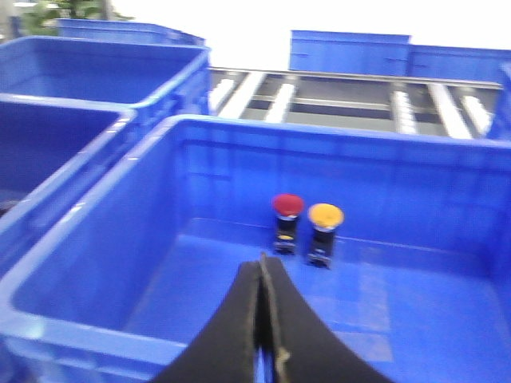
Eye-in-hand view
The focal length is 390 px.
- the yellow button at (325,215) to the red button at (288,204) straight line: 4.4 cm.
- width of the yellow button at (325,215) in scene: 3.9 cm.
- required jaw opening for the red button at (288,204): 3.7 cm.
